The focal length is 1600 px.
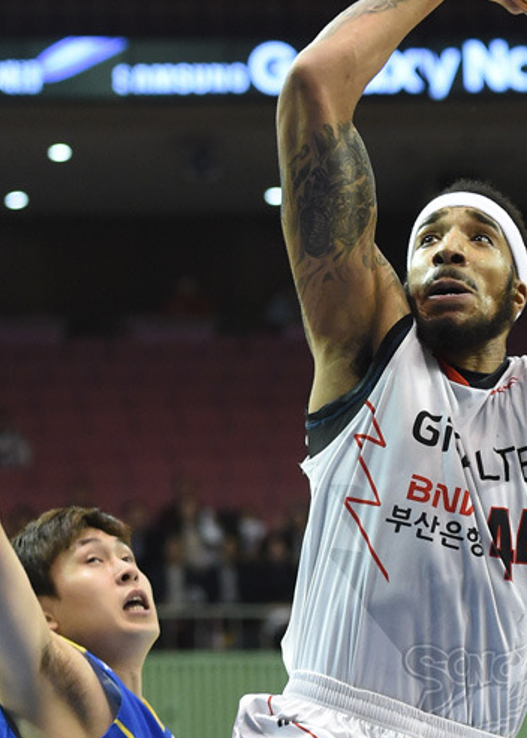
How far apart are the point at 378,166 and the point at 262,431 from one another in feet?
12.9

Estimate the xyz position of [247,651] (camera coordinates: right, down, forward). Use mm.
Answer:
(-149, 2658, 14947)

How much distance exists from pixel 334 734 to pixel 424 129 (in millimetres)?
16713

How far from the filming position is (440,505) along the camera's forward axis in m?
3.49

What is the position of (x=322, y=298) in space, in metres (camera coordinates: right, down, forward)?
(0.13, -0.16, 3.59)

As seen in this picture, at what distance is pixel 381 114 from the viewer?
19.1m

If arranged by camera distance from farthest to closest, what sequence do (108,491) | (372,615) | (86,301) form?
(86,301) > (108,491) > (372,615)

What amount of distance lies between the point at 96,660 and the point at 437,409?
97cm

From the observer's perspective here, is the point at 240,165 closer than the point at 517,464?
No

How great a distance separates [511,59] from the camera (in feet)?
57.9

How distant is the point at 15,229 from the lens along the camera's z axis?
77.1 feet

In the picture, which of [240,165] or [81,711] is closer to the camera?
[81,711]

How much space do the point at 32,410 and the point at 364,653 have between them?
16080 mm

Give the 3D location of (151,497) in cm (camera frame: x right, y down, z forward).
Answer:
(-127, 146, 1818)

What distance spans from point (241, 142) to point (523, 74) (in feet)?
13.3

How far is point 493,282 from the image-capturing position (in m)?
3.72

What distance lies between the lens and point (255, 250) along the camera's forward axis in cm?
2354

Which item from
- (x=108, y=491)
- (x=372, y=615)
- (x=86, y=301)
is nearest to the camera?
(x=372, y=615)

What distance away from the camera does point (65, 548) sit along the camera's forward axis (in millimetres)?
3869

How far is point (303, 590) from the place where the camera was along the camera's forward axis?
3626 millimetres

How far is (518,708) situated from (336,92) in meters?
1.45

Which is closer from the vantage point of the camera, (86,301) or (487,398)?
(487,398)

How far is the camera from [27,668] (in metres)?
3.39
